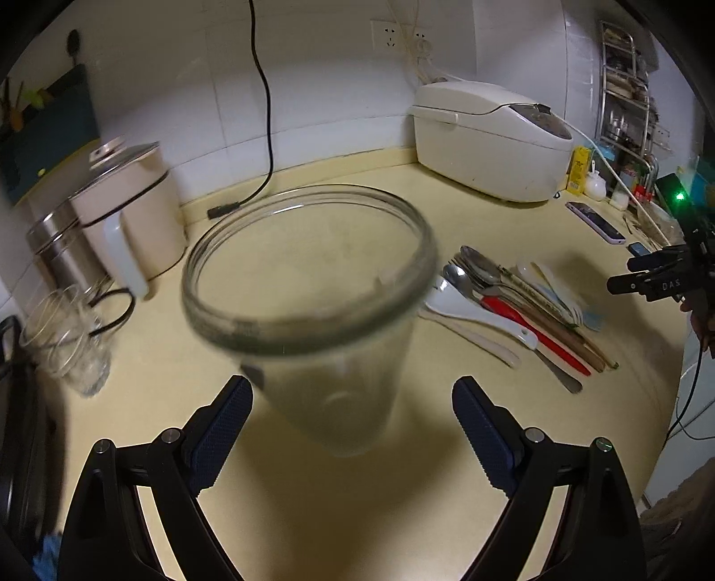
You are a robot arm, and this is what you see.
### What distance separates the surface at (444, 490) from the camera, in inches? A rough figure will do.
It's about 5 in away.

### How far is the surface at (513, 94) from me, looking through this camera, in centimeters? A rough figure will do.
Its depth is about 30 cm.

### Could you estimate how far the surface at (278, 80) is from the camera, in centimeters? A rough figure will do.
The depth is 36 cm.

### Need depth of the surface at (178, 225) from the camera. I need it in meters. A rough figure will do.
About 0.36 m.

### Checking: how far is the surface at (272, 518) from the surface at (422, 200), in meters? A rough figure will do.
Somewhere around 0.47 m.

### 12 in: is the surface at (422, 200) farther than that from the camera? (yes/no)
Yes

